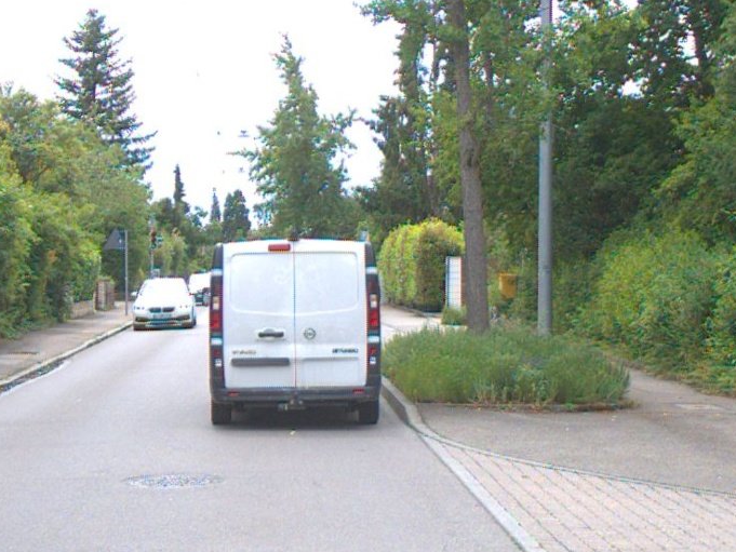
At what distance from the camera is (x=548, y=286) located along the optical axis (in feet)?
117

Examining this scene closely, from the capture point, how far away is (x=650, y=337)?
27.6 metres

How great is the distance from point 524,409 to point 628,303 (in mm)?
10124

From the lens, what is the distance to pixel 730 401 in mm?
21518

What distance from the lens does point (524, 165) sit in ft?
135

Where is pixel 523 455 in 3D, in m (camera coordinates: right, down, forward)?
(1.42, 1.56, 15.94)

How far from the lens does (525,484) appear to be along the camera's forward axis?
13.8 metres

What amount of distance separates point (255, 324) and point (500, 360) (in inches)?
136

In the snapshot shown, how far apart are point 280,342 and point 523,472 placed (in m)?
3.93

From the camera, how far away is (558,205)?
3851 centimetres

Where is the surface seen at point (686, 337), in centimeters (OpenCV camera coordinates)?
(470, 87, 2596)

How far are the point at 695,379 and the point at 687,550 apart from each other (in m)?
14.4

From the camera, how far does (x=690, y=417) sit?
19317 mm

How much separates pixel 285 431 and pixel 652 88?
69.3 feet

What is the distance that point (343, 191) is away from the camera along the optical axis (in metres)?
77.5

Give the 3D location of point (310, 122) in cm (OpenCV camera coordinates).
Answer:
(-254, -647, 7733)

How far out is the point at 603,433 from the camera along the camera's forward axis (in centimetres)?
1766

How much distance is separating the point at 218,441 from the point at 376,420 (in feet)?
7.43
